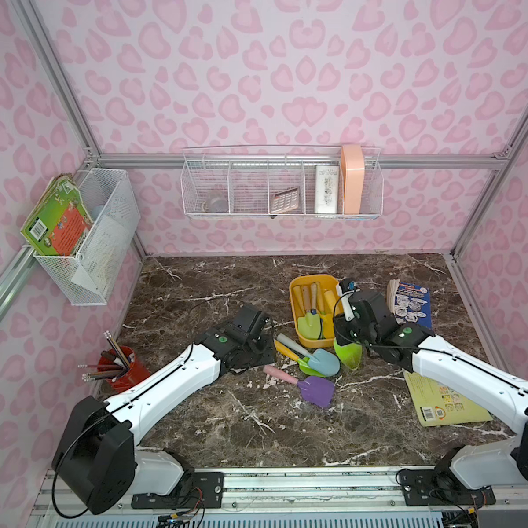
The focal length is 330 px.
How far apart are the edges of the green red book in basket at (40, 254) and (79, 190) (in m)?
0.184
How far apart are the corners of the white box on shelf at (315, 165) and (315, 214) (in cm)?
13.8
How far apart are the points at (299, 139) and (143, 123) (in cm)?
43.5
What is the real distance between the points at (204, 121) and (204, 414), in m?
0.793
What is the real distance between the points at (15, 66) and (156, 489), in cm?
90.2
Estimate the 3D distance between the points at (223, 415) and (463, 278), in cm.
96.3
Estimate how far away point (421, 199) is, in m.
1.108
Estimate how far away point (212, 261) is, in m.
1.218
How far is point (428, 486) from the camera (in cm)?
74.6
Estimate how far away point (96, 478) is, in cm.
41.1
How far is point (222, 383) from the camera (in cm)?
92.1
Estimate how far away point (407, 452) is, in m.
0.804
